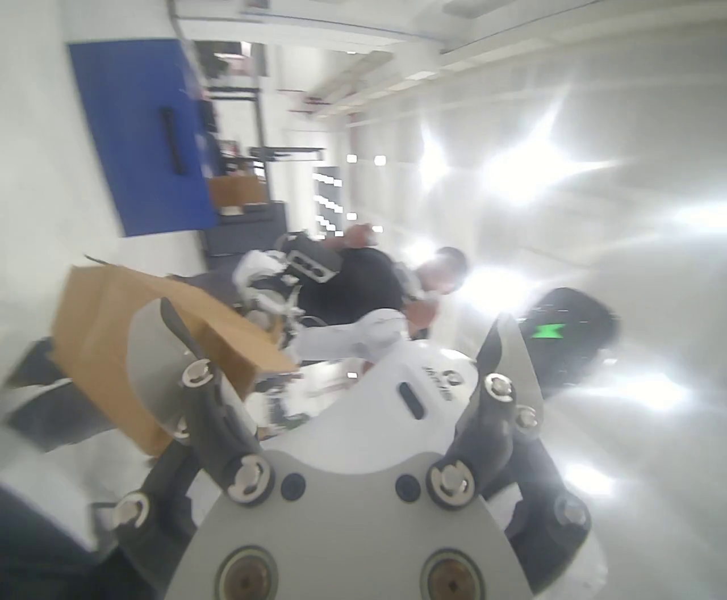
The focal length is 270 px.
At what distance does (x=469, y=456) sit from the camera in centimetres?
6.7

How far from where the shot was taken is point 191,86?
59.1 cm

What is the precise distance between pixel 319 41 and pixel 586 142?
4.819 metres

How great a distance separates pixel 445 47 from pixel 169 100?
253.53 inches

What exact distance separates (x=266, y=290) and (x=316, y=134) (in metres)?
8.246

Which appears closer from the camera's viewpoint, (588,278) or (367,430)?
(367,430)

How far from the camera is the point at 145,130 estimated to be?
544mm

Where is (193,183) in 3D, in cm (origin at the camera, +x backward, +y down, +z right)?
(-64.1, -28.1, -38.4)

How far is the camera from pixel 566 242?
13.818ft

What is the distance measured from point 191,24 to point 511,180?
19.865 feet

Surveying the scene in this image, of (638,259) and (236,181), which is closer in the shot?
(236,181)

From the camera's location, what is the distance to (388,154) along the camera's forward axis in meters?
6.852

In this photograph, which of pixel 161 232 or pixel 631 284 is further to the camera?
pixel 631 284

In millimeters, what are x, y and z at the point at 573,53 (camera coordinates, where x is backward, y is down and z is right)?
(-3577, -3627, 3249)

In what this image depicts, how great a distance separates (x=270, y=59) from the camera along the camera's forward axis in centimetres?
568.8

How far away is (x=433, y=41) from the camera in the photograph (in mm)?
4787

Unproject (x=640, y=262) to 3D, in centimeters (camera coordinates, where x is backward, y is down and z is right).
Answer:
(-341.9, -50.4, 388.0)

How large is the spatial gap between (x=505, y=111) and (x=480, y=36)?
135.2 centimetres

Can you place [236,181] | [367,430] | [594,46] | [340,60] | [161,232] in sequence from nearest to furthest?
[367,430] < [161,232] < [236,181] < [594,46] < [340,60]

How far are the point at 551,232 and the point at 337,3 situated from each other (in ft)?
17.479

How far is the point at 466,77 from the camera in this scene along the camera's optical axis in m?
4.916

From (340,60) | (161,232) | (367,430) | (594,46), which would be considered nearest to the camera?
(367,430)

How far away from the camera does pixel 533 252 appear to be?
466.3 cm
